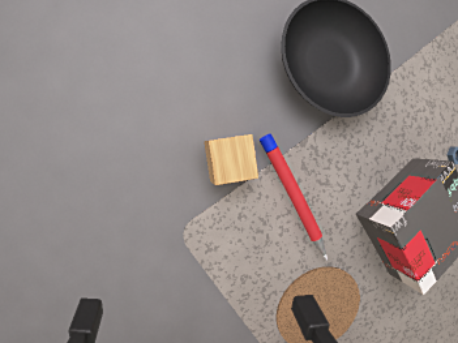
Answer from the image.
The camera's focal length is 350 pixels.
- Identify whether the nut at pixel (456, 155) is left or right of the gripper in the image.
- Right.
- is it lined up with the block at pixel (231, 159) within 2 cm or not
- No.
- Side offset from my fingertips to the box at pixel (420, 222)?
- 20.3 cm to the right.
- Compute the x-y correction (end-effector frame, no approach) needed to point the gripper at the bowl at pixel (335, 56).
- 14.3 cm to the right; 11.6 cm up.
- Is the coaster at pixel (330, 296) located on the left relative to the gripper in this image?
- No.
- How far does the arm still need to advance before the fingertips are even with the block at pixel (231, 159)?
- 14.7 cm.
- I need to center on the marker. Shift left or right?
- Right.
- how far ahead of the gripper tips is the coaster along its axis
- 15.0 cm.
